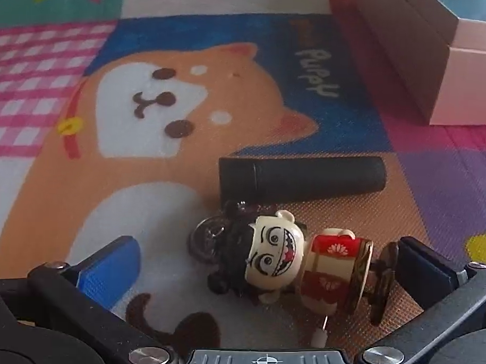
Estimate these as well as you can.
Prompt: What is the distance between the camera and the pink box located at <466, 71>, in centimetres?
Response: Roughly 19.6 centimetres.

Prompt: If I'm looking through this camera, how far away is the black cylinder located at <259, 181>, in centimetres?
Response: Roughly 16.5 centimetres.

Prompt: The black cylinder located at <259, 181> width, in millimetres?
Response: Roughly 19 millimetres.

